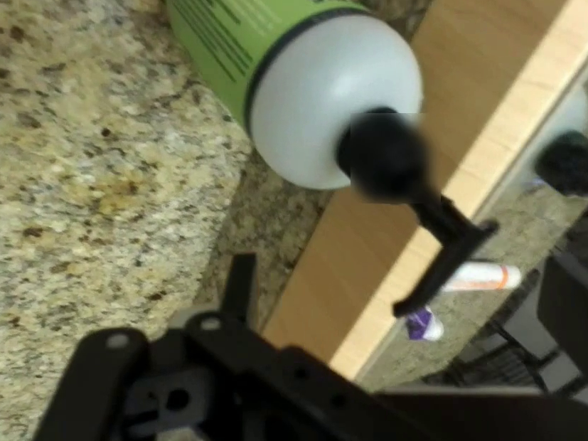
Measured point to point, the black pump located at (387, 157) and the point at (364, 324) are 13 cm apart.
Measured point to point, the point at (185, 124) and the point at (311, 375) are 23 cm apart.
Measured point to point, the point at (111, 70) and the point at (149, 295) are 19 cm apart.
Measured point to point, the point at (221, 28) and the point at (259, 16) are 2 cm apart.
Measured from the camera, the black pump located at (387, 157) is 16 cm away.
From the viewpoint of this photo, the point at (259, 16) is 18 cm away.
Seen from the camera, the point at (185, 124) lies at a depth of 30 cm.
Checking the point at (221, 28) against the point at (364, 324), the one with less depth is the point at (221, 28).
